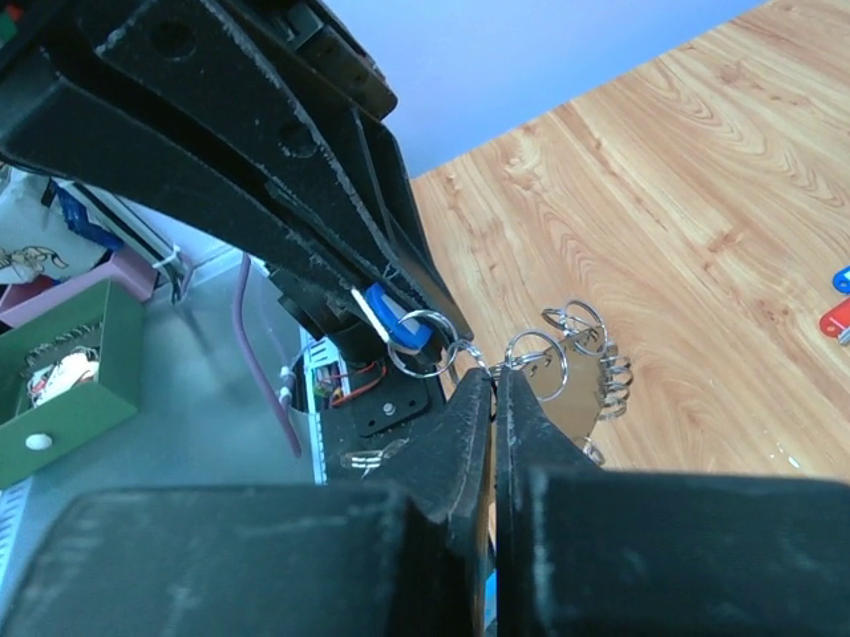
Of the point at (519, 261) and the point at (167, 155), the point at (519, 261) is lower.
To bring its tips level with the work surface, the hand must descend 28.2 cm.
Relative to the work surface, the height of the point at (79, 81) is 37.3 cm.
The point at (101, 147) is 36.1 cm above the work surface.
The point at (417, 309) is 28.7 cm above the work surface.
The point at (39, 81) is 37.6 cm above the work surface.
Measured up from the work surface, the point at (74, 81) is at 37.4 cm.
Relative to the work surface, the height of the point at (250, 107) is 35.3 cm.
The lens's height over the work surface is 40.0 cm.
